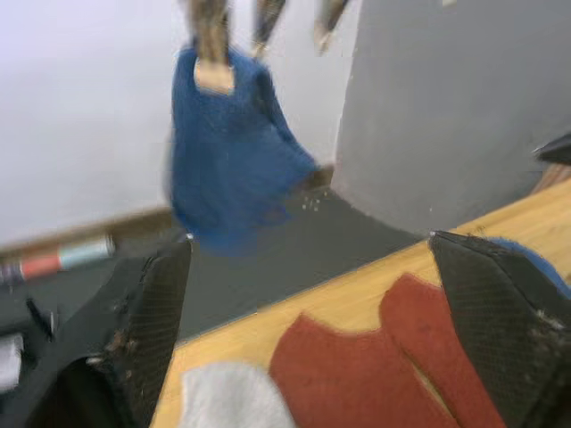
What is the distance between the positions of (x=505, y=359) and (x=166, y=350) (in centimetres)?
7.3

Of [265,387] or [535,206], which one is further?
[535,206]

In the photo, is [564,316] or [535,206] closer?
[564,316]

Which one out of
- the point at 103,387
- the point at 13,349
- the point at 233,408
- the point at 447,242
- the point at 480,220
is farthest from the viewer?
the point at 13,349

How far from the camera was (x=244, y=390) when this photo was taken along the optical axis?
218 mm

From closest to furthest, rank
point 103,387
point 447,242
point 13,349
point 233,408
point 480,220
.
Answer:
point 103,387, point 447,242, point 233,408, point 480,220, point 13,349

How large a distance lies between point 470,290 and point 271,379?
0.178 m

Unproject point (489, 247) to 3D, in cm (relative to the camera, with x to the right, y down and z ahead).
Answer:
(5.0, 0.8, 8.3)

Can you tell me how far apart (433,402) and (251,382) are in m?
0.120

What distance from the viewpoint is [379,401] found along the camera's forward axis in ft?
0.724

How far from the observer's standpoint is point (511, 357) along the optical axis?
0.068m

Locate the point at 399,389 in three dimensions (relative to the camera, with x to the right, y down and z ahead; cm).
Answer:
(7.7, 11.7, 22.8)

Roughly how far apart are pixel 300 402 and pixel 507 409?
6.81 inches

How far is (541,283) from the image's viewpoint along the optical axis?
68 mm

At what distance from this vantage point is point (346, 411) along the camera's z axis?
0.216 m

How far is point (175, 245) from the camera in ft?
0.297

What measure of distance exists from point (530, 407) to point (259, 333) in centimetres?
20.7

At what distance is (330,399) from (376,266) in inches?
4.72

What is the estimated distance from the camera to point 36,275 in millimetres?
958

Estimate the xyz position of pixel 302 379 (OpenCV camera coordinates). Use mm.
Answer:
(13, 110, 228)

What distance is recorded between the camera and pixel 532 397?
63 mm

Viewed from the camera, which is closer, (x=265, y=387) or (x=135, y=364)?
(x=135, y=364)

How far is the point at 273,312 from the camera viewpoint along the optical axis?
0.267 m
